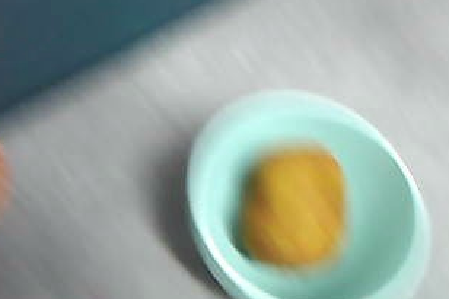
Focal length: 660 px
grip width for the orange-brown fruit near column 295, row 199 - 5.3 cm
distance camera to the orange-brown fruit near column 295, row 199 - 33.1 cm
